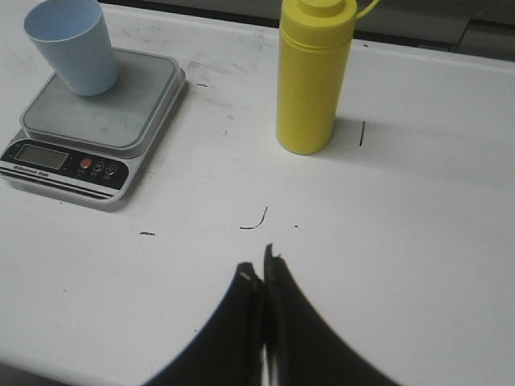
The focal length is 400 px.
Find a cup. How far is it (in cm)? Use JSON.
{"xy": [67, 30], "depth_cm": 42.5}
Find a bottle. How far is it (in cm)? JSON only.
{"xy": [317, 27], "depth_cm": 30.9}
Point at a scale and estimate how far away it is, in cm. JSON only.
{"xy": [79, 149], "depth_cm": 42.8}
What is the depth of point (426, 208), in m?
0.40
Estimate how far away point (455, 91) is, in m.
0.49
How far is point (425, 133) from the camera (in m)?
0.46
